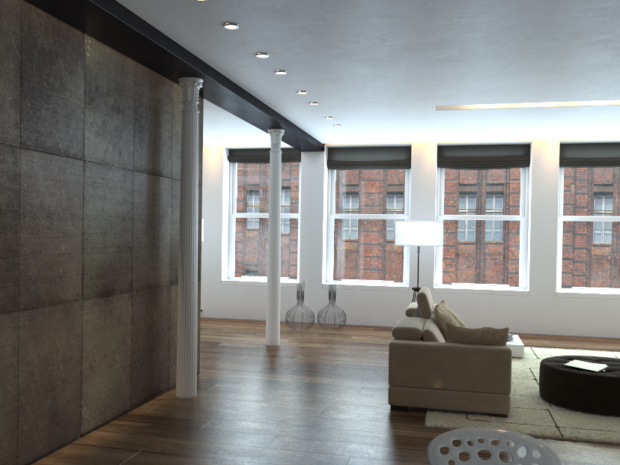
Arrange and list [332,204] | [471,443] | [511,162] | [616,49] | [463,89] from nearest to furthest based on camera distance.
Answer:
1. [471,443]
2. [616,49]
3. [463,89]
4. [511,162]
5. [332,204]

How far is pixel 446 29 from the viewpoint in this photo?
16.0ft

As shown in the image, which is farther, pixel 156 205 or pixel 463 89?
pixel 463 89

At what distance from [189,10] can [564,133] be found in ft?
22.3

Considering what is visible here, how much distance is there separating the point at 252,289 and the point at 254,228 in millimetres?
1102

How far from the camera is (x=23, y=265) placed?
4.07 metres

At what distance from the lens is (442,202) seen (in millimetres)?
11096

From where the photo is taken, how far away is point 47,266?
4309mm

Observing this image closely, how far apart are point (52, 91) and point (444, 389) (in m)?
3.83

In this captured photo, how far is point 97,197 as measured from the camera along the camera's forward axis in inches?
194

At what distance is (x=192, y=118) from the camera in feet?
19.7

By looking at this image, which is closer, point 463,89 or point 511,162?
point 463,89

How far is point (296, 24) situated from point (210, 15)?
2.03 ft

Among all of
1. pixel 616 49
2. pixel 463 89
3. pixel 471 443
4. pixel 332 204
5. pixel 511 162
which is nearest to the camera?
pixel 471 443

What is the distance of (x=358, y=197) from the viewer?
11.4 metres

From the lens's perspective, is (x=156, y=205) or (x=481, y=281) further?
(x=481, y=281)

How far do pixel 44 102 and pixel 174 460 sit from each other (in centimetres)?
248

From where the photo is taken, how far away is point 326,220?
11.4 m

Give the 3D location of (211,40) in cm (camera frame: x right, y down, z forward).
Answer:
(-77, -149, 516)

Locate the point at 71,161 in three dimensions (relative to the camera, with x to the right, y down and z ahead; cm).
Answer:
(-166, -50, 457)

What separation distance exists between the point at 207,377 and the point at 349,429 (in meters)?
2.19

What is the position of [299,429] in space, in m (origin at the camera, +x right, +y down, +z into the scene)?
(-0.08, 1.51, 5.08)

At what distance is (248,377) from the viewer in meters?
6.90
